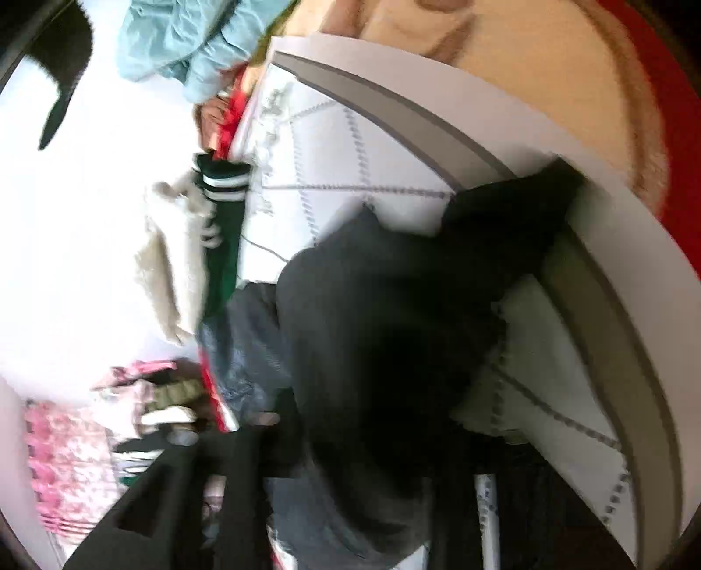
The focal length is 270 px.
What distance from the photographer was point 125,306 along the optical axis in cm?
111.7

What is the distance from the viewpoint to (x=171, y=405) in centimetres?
127.9

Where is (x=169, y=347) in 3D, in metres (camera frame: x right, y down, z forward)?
(-1.172, 0.331, 1.506)

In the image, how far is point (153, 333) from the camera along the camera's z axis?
53.32 inches

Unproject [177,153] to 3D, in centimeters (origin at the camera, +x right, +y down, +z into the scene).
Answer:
(-63.7, -54.2, 77.5)

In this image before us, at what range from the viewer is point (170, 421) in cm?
119.6

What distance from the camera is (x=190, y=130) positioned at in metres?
0.738

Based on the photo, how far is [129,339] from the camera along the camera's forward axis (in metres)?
1.271

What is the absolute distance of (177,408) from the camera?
1.245 metres

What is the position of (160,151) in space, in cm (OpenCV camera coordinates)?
(-69.6, -54.2, 73.1)

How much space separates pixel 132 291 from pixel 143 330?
0.325 metres

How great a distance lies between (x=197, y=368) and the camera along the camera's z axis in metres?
1.755

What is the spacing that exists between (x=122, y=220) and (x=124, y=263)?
0.769ft

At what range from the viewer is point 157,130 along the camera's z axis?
26.08 inches
